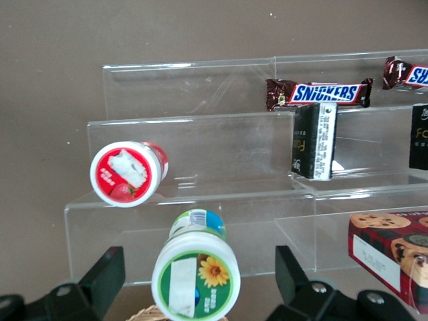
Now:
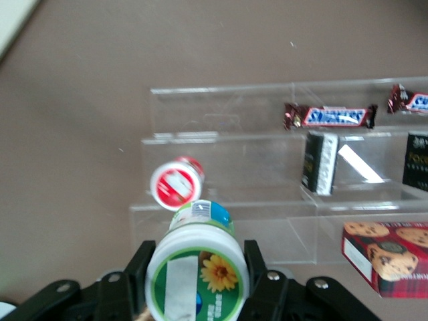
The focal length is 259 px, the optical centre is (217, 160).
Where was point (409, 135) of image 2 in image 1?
[414, 108]
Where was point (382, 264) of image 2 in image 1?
[419, 265]
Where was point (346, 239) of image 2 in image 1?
[355, 236]
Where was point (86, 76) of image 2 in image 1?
[20, 49]
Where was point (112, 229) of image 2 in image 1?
[57, 243]
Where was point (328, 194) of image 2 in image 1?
[327, 179]
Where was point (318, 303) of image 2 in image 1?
on the gripper
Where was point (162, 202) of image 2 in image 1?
[105, 195]
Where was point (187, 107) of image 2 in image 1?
[150, 87]
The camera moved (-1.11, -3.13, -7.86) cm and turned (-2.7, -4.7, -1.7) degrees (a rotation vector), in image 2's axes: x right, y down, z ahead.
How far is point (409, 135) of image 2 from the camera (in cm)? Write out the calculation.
In image 1: (414, 108)
Lens distortion: small
Without the rotation = (414, 108) rotated by (2.7, 4.7, 1.7) degrees = (454, 98)
Disparity in x = 454 - 409 = 45 px
Pixels from centre = 454 - 217 = 237 px
Depth = (focal length * move right - pixels from centre * move ahead) / disparity = (259 * (-1.11) - 237 * (-7.86)) / 45 = (-287.49 - (-1862.82)) / 45 = 1575.33 / 45 = 35.0 cm
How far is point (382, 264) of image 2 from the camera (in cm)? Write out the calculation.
In image 1: (419, 265)
Lens distortion: small
Without the rotation = (419, 265) rotated by (2.7, 4.7, 1.7) degrees = (448, 264)
Disparity in x = 448 - 382 = 66 px
Pixels from centre = 448 - 217 = 231 px
Depth = (focal length * move right - pixels from centre * move ahead) / disparity = (259 * (-1.11) - 231 * (-7.86)) / 66 = (-287.49 - (-1815.66)) / 66 = 1528.17 / 66 = 23.2 cm
